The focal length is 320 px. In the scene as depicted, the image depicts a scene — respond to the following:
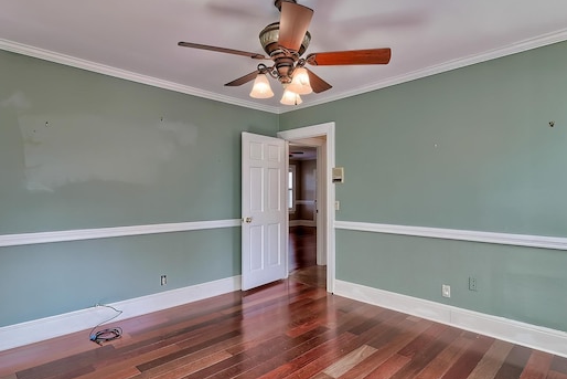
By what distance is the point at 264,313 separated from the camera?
3461 millimetres

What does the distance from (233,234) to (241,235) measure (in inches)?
4.4

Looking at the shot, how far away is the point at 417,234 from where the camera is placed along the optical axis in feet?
11.2

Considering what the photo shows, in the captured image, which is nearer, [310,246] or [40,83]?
[40,83]

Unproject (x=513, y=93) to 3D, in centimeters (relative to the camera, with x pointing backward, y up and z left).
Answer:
(-283, 84, -203)

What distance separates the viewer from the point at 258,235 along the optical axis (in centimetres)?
441

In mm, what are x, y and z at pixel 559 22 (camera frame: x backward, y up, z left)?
(-2427, 1248, -2073)

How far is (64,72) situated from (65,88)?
6.1 inches

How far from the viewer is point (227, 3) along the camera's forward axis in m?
2.13

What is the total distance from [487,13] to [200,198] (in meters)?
3.30

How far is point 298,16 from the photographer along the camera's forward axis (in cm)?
170

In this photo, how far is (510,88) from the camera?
112 inches

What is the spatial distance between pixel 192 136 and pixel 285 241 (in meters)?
2.03

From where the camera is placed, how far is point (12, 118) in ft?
9.00

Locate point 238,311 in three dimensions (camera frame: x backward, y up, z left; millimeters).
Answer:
(-3528, -1359, 502)

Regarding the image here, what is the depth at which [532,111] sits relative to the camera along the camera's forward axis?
9.00 feet

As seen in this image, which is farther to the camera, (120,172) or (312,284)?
(312,284)

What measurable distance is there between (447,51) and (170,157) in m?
3.04

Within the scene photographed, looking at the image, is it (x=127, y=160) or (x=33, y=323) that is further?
(x=127, y=160)

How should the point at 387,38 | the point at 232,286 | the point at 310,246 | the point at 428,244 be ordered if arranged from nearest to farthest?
the point at 387,38, the point at 428,244, the point at 232,286, the point at 310,246

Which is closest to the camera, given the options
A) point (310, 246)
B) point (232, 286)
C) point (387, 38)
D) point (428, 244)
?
point (387, 38)

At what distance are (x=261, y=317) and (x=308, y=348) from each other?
2.61 feet

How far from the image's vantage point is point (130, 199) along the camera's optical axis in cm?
341
